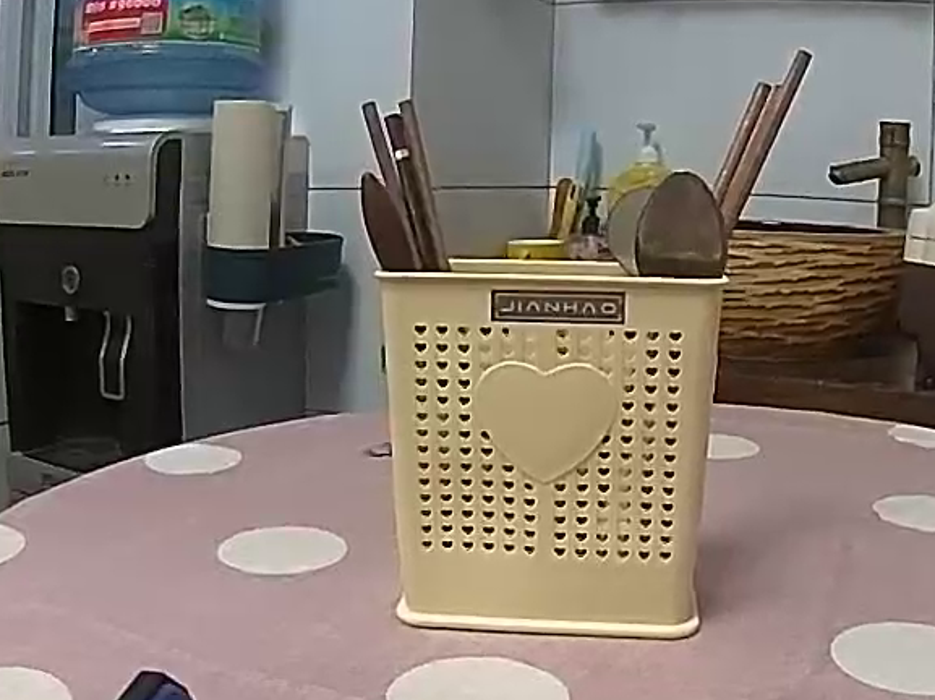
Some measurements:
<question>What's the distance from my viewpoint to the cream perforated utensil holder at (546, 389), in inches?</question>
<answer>15.8</answer>
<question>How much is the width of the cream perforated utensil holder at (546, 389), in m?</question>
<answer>0.130</answer>
